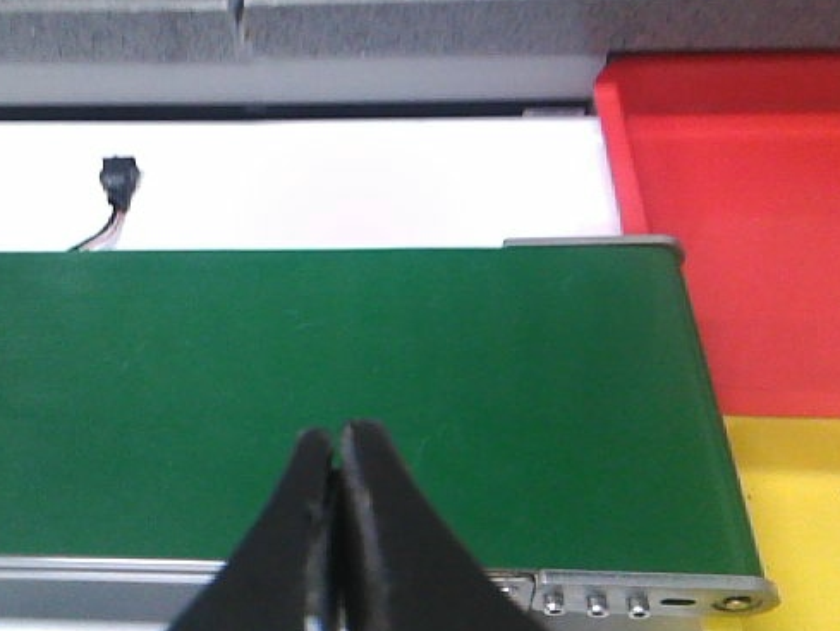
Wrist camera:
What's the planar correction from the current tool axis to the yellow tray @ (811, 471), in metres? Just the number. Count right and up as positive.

0.21, -0.15

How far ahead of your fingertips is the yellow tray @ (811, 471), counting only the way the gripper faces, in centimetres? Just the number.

22

